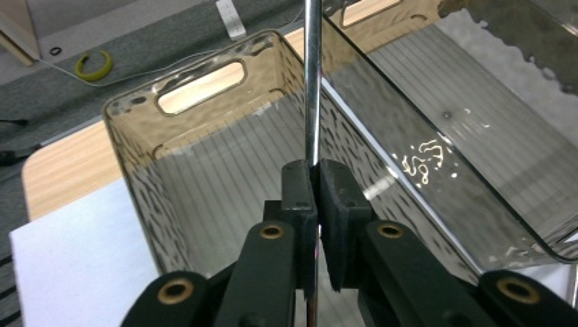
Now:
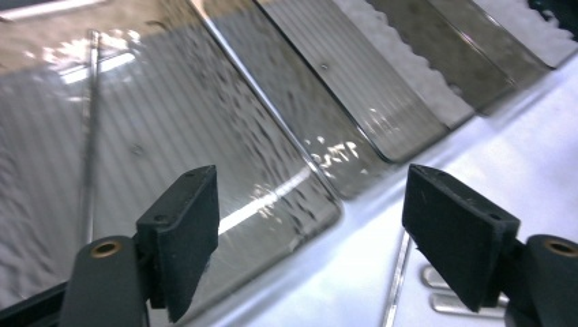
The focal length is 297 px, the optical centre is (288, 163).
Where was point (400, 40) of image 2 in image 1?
[540, 76]
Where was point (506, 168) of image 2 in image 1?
out of view
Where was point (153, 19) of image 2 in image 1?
[274, 87]
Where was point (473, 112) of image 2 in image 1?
out of view
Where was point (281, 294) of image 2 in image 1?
out of view
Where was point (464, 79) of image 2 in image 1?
out of view
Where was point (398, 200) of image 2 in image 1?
[554, 272]
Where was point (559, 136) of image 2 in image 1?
out of view
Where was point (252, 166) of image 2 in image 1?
hidden
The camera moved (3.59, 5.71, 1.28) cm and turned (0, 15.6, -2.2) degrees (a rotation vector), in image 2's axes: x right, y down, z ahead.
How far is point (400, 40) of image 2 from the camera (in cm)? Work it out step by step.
Match in image 1: (540, 76)
Lens distortion: small
With the camera's turn undone = (540, 76) rotated by (0, -15.6, 2.2) degrees = (427, 97)
Disparity in y = 97 - 40 = 57 px
Pixels from centre = 97 - 163 = -66 px
Depth = (focal length * move down - pixels from centre * move ahead) / disparity = (297 * 5.71 - (-66) * 1.28) / 57 = (1695.87 - (-84.48)) / 57 = 1780.35 / 57 = 31.2 cm
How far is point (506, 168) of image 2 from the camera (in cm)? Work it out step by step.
Match in image 1: out of view, so can't triangulate
Estimated depth ≈ 30.0 cm
